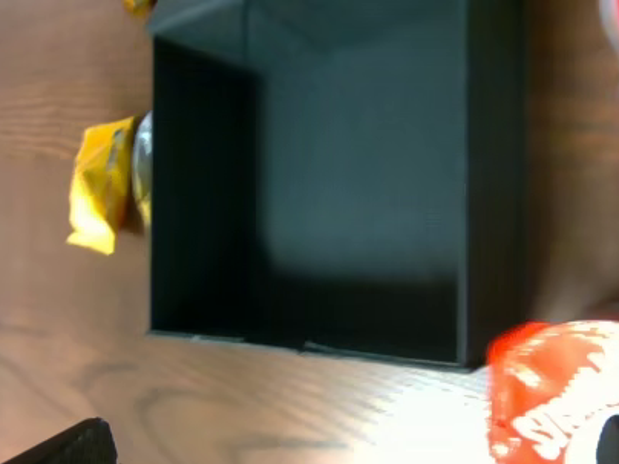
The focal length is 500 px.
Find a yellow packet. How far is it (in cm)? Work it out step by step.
Pixel: (100, 181)
Opposite edges: (90, 246), (111, 122)
Apparent size = sqrt((111 - 90)^2 + (246 - 122)^2) = 126 px
Actual size: about 10.4 cm
Distance = focal length * actual size / apparent size = 500 * 10.4 / 126 = 41.3 cm
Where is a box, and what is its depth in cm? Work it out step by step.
Pixel: (342, 181)
Opposite edges: (153, 184), (526, 184)
Apparent size = 526 - 153 = 373 px
Actual size: about 21.3 cm
Distance = focal length * actual size / apparent size = 500 * 21.3 / 373 = 28.6 cm
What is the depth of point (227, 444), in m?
0.368
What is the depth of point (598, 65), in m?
0.234
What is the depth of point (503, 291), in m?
0.223
